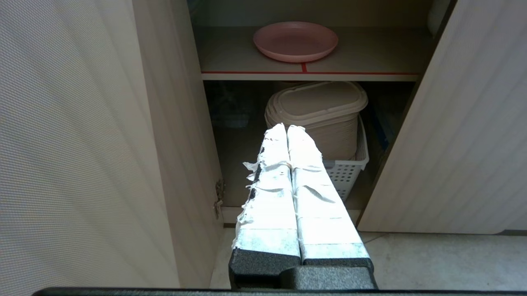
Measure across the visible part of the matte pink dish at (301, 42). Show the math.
True span ≈ 19.1 cm
Edges: (254, 42), (337, 42)
Span in the image = 337 - 254 = 83 px
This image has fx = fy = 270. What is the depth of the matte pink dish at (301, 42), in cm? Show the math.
Distance = focal length × true span / span in the image = 270 × 19.1 / 83 = 62.1 cm
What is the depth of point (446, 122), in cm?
48.6
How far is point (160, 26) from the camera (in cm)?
34.7
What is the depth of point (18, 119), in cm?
16.8
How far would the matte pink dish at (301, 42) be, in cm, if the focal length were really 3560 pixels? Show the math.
Distance = focal length × true span / span in the image = 3560 × 19.1 / 83 = 819.2 cm
